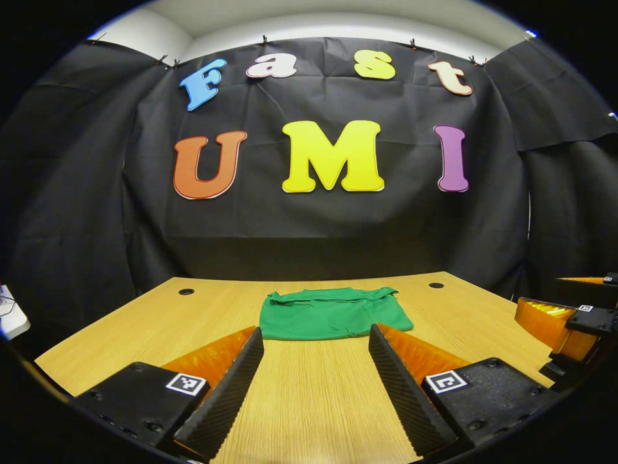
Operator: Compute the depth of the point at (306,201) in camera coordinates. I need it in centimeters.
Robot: approximately 68.0 cm
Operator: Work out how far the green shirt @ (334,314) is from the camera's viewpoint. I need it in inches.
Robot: approximately 18.2 in
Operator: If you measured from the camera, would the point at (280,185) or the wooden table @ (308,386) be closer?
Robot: the wooden table @ (308,386)
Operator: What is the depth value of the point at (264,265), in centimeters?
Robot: approximately 70.2 cm
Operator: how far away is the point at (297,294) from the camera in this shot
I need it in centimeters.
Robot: approximately 57.2 cm
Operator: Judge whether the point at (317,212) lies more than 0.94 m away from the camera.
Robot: no
